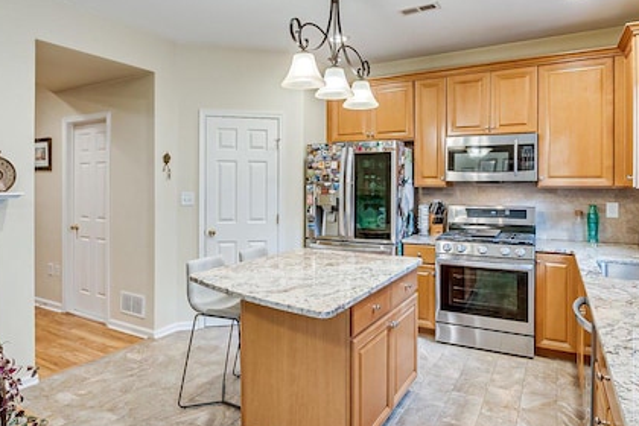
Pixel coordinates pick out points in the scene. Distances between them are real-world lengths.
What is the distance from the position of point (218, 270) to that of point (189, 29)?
223 centimetres

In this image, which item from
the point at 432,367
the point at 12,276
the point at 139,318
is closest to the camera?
the point at 12,276

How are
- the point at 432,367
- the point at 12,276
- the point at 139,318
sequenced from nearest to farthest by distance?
the point at 12,276 < the point at 432,367 < the point at 139,318

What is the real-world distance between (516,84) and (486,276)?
1646mm

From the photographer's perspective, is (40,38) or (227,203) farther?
(227,203)

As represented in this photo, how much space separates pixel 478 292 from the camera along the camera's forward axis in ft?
11.9

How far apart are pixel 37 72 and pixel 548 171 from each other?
178 inches

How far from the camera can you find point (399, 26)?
3.52 metres

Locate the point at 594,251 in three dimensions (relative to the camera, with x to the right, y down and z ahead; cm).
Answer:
(198, 27, 330)

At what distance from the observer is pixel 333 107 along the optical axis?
14.5 ft

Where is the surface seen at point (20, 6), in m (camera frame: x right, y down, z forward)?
(-1.99, -1.37, 2.69)

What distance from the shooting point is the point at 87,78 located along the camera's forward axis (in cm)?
388

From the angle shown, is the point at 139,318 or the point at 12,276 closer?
the point at 12,276

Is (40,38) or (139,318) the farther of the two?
(139,318)

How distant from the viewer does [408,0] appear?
9.91 feet

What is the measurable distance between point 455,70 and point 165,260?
10.3 feet

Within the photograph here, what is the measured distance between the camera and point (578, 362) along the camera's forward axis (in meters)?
2.95

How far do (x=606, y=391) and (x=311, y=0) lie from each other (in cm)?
275

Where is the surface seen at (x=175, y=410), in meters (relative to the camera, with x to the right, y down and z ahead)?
(-0.87, 1.18, 2.66)

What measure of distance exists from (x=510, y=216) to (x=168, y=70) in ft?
11.1

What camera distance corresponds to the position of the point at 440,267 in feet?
12.2

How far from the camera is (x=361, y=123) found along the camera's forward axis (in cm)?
434

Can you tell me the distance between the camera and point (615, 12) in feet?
10.9
